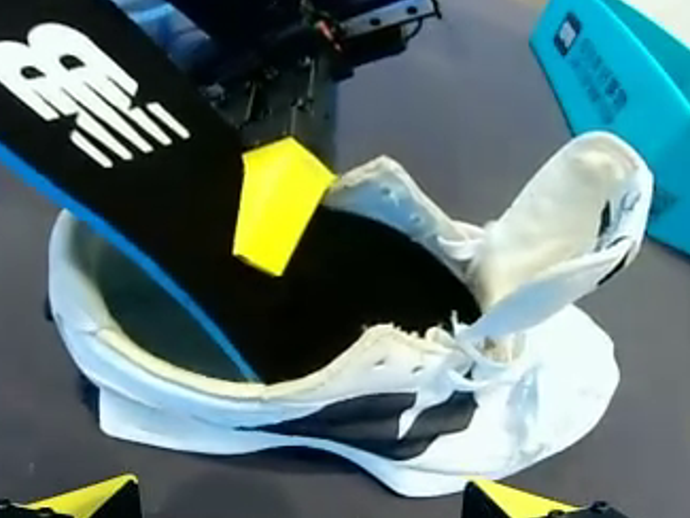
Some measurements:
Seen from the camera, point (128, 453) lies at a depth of 0.186m.
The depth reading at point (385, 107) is 0.381m.
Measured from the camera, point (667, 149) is 0.300m away.
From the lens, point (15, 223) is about 0.243m away.
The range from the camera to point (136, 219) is 0.105m.
